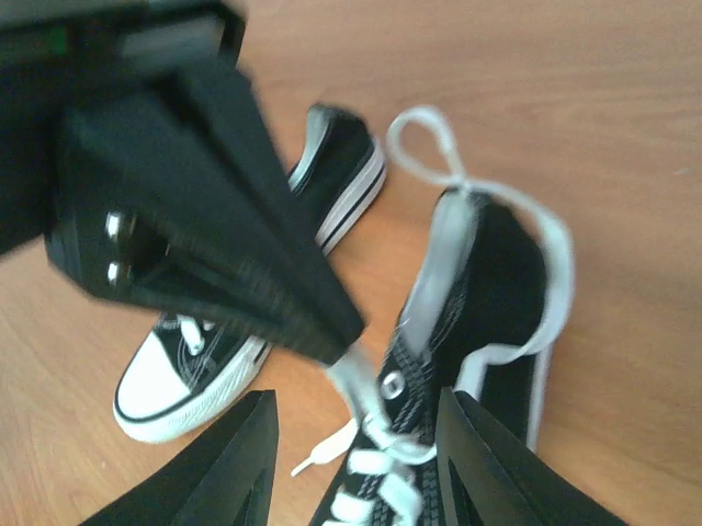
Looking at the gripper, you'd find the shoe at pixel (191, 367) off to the left in this shot.
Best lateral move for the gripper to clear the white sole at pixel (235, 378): right.
